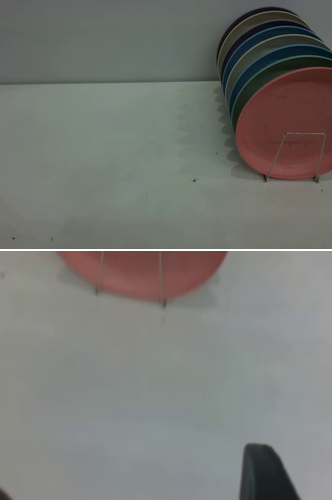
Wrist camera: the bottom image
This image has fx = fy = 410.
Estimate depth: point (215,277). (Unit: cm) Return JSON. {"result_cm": 53.7}
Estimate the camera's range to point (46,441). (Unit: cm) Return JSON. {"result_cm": 42.1}
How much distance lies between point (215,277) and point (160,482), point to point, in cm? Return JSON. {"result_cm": 27.0}
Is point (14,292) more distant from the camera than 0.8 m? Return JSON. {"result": false}
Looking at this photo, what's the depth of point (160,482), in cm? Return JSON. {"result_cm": 41.6}
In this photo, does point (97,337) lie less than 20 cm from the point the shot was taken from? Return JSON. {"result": false}
